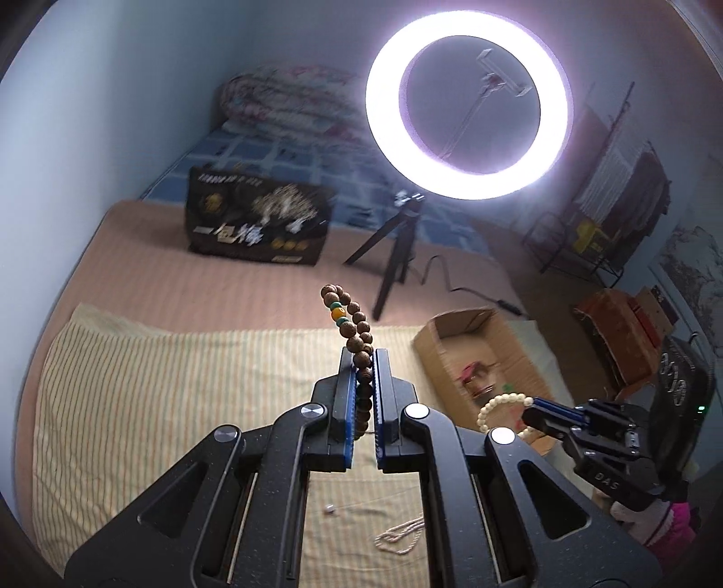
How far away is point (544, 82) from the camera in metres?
0.211

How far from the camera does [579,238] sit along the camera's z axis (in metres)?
1.681

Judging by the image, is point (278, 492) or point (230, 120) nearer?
point (278, 492)

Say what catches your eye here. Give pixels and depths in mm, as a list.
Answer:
- cardboard box (506, 348): 430 mm

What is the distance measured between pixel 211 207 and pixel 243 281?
0.124 metres

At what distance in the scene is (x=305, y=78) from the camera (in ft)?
2.542

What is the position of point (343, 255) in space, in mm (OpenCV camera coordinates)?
(-37, -57, 533)

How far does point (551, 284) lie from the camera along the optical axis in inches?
63.74

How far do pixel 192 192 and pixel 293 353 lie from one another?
0.903 ft

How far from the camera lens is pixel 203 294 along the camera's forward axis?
356 millimetres

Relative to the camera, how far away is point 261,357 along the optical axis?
0.323m

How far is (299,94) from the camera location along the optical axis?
32.46 inches

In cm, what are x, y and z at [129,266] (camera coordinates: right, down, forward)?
(-36.9, -2.9, 32.4)

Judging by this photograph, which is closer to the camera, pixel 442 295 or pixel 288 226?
pixel 288 226

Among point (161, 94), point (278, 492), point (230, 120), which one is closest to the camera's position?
point (278, 492)

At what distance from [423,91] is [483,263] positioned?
0.543 meters

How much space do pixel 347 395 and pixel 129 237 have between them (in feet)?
1.659

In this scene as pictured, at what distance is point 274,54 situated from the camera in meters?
0.873
